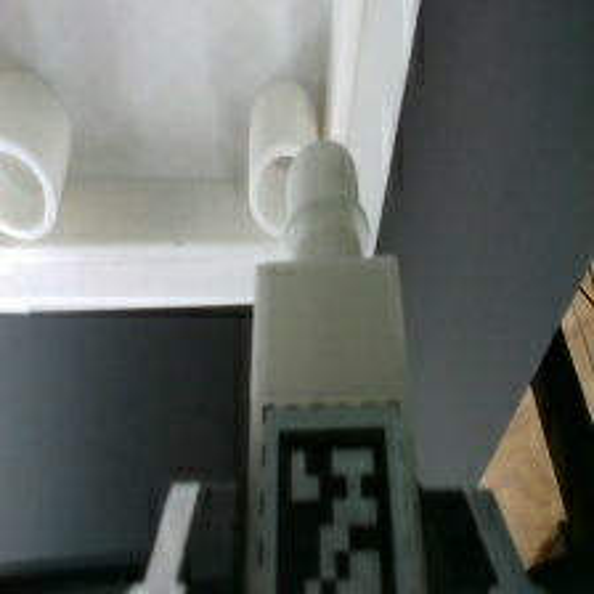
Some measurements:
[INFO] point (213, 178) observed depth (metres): 0.215
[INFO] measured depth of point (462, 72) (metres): 0.205
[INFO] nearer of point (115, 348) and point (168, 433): point (115, 348)
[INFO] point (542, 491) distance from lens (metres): 2.243
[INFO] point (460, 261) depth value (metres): 0.268
